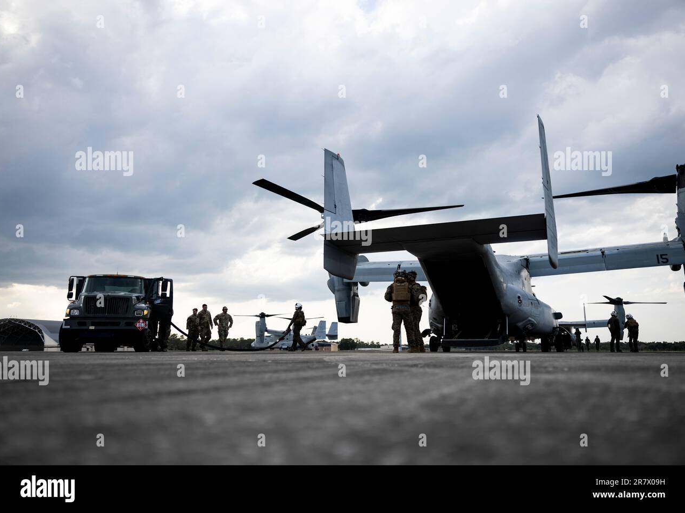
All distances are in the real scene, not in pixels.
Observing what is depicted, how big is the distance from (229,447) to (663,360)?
15.5 feet

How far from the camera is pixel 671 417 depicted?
1086 mm

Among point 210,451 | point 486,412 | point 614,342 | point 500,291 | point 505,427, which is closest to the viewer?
point 210,451

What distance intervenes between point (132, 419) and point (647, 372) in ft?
8.06

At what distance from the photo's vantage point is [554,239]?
891cm

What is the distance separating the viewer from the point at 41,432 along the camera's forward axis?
2.93 ft

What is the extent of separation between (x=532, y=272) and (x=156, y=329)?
12.4m

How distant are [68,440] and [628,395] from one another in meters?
1.50

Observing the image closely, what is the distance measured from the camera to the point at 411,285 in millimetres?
10702

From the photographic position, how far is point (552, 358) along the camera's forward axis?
5.31 m

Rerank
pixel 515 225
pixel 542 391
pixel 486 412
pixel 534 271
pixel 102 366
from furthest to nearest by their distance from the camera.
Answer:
pixel 534 271
pixel 515 225
pixel 102 366
pixel 542 391
pixel 486 412

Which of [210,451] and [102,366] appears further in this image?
[102,366]

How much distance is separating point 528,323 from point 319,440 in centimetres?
1386

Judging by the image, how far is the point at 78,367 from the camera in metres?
3.00

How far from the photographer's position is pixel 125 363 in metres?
3.64

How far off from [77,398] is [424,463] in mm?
1072

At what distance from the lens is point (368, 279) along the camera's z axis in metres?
17.5

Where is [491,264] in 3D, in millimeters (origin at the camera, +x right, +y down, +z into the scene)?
(3492, 183, 11201)

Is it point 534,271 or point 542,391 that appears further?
point 534,271

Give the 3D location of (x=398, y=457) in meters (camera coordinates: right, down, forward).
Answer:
(0.09, 0.31, 0.74)

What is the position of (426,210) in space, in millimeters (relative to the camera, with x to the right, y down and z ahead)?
(2885, -1589, 16326)

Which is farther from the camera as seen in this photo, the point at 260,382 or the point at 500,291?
the point at 500,291
